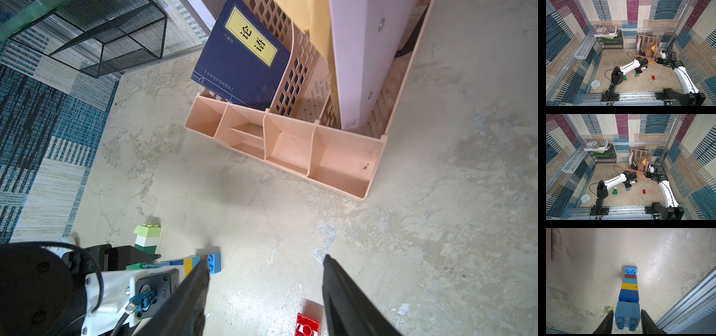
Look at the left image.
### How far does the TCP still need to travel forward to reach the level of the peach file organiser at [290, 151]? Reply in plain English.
The approach-axis offset between the TCP and the peach file organiser at [290, 151] is 23.6 centimeters.

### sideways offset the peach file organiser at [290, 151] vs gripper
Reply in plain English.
The arm's lateral step to align the jaws with the peach file organiser at [290, 151] is 4.0 centimeters to the right.

